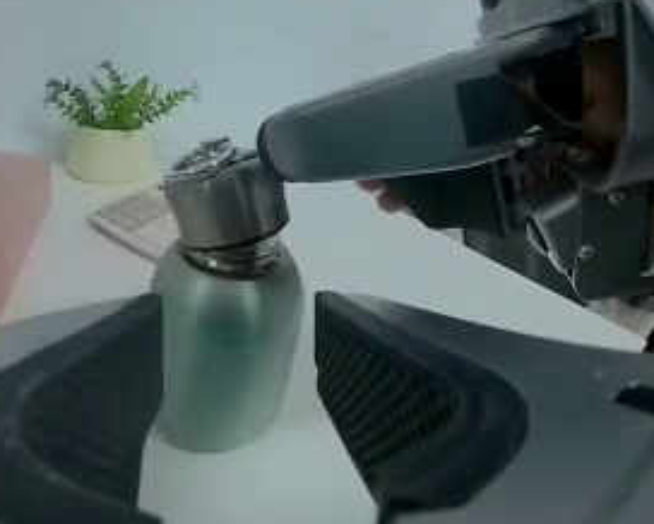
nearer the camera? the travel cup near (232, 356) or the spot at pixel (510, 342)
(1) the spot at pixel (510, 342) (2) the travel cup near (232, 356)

1

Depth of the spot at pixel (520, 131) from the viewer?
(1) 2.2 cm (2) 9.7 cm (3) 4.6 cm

2

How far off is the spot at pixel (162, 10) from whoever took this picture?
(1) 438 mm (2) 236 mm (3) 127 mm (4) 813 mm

1

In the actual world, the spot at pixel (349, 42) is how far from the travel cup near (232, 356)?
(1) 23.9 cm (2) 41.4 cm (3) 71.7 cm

3

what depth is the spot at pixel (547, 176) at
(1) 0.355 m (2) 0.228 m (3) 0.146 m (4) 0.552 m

3

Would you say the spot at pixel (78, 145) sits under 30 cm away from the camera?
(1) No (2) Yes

1

